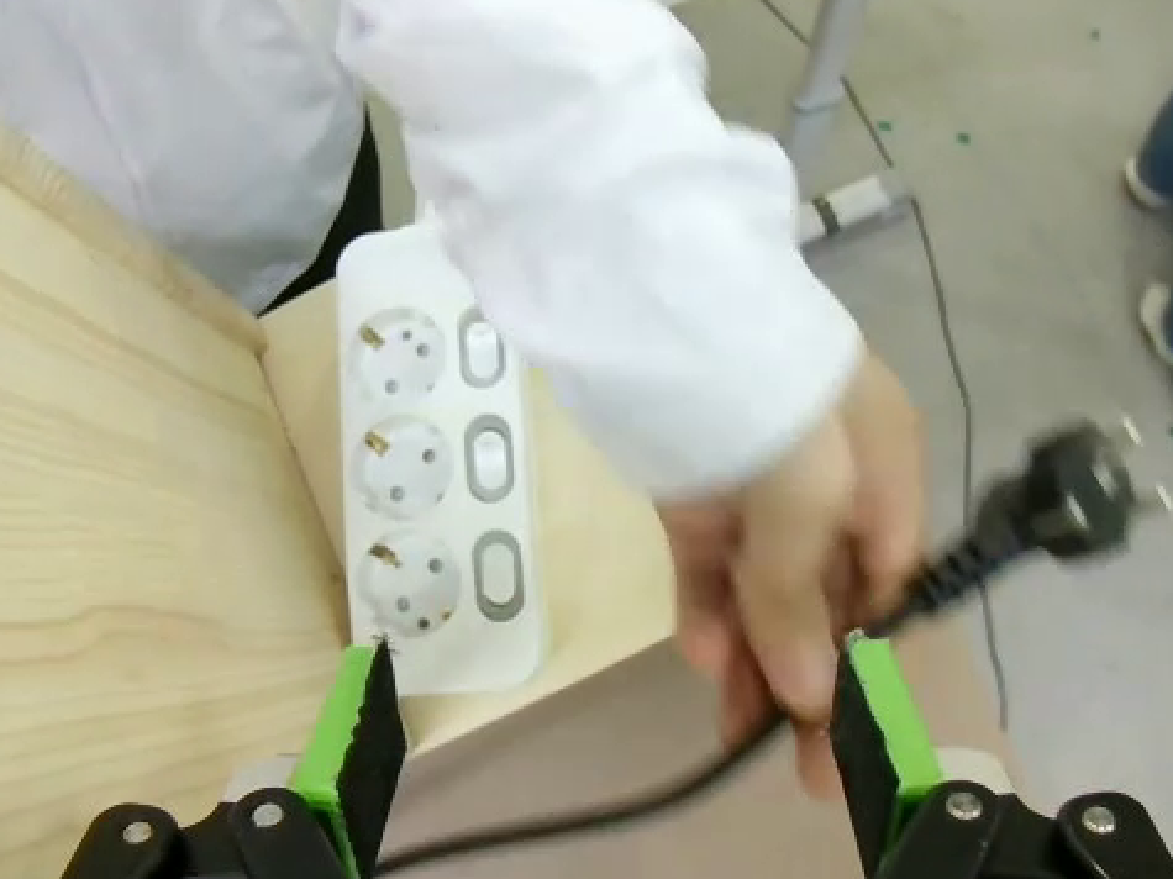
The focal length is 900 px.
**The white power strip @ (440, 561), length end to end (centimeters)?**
17.2

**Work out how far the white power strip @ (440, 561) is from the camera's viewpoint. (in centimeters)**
31.2

